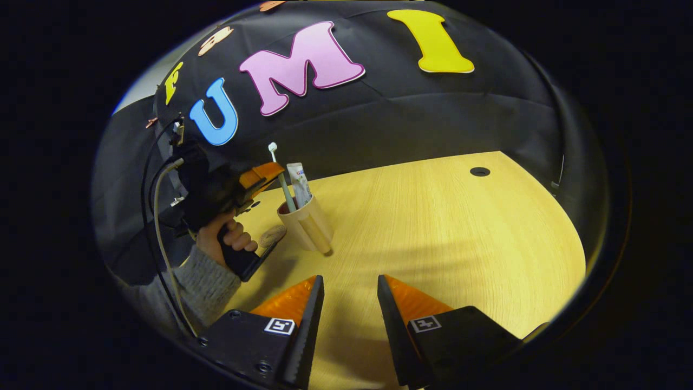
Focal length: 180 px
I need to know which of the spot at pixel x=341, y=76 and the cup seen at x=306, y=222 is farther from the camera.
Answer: the spot at pixel x=341, y=76
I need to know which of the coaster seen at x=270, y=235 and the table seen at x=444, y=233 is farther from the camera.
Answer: the coaster
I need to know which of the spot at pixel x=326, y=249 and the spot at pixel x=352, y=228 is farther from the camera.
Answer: the spot at pixel x=352, y=228
